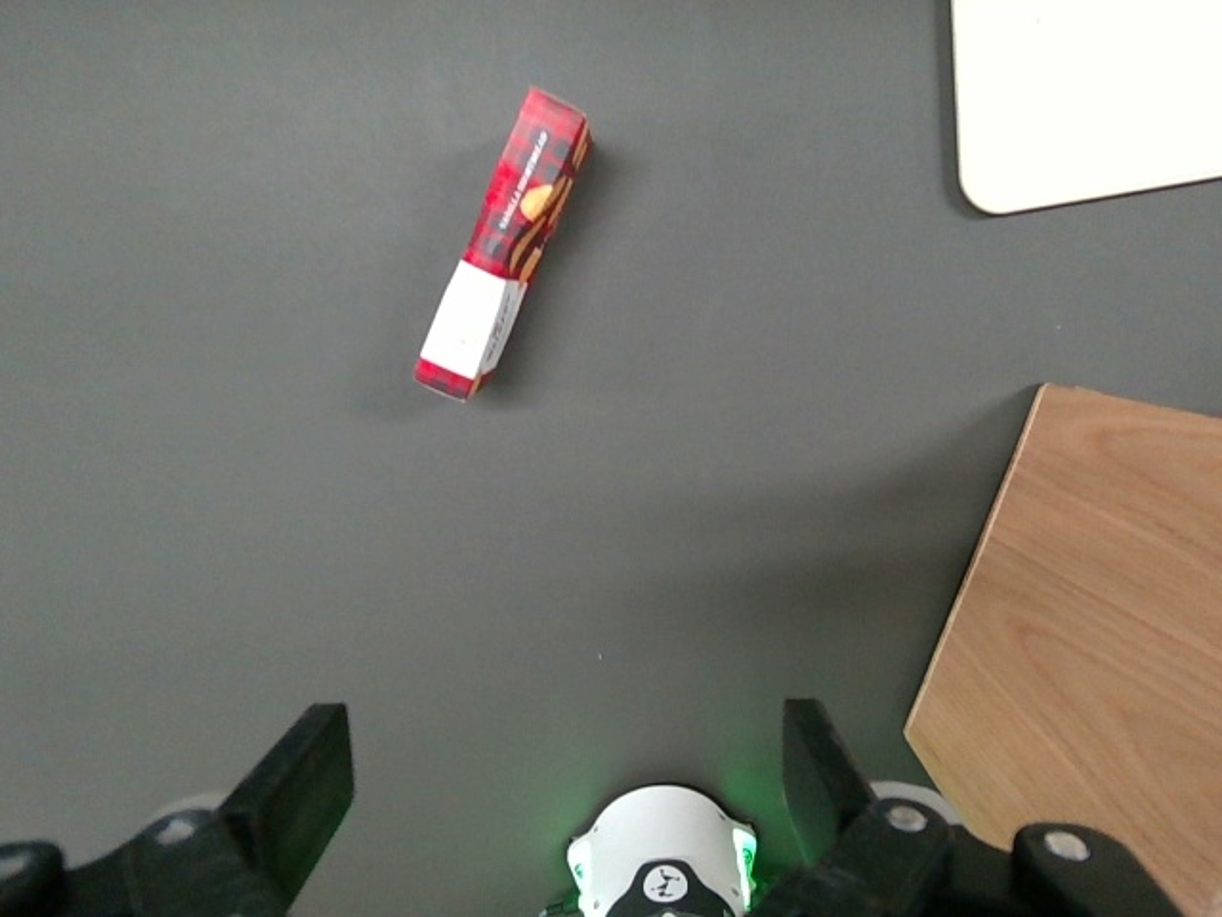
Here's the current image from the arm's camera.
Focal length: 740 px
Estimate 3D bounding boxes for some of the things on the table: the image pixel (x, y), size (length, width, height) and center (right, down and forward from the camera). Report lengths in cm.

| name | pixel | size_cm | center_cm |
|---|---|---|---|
| red snack box | [531, 182] | [21.2, 5.1, 9.9] | [-7.6, -15.2, 55.1] |

